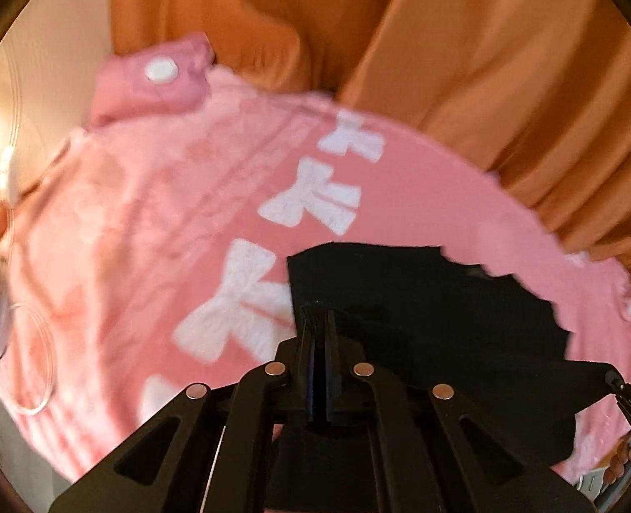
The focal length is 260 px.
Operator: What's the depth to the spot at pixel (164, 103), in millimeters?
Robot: 292 mm
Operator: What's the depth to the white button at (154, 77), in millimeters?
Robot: 268 mm
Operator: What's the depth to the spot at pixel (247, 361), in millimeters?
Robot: 181 mm
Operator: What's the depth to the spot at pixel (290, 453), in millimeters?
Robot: 140 mm
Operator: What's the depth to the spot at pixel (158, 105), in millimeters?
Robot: 290 mm
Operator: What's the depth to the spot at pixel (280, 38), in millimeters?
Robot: 266 mm
